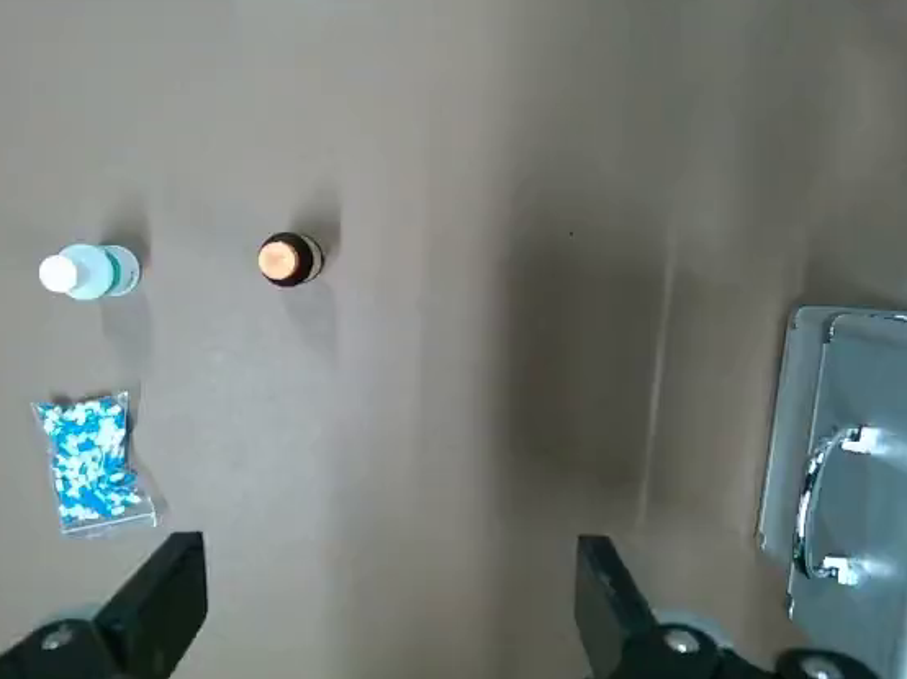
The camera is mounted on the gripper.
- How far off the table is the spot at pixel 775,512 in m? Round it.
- Approximately 0.03 metres
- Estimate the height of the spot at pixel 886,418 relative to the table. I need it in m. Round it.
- Approximately 0.21 metres
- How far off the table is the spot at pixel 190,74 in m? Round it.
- Approximately 0.00 metres
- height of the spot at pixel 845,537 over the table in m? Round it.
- Approximately 0.20 metres
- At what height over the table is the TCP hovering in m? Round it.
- Approximately 0.45 metres
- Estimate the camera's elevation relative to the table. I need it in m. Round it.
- Approximately 0.60 metres
